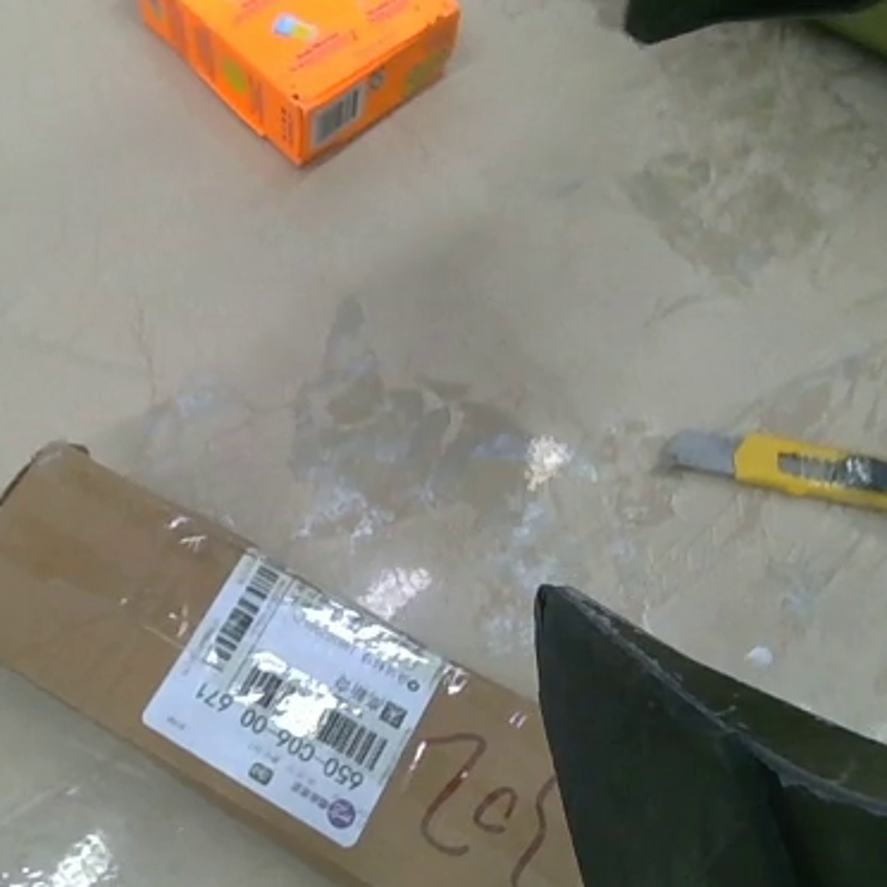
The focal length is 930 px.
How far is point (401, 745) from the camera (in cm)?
28.6
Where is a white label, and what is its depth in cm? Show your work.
Position in the image: (299, 695)
Endpoints: (194, 633), (402, 759)
Apparent size = sqrt((402 - 194)^2 + (759 - 633)^2) = 243 px
Real size: about 7.6 cm
Depth = focal length * real size / apparent size = 930 * 7.6 / 243 = 29.1 cm
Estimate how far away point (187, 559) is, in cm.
30.9
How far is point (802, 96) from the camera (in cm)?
48.3
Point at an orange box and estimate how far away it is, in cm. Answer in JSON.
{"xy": [304, 20], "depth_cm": 44.1}
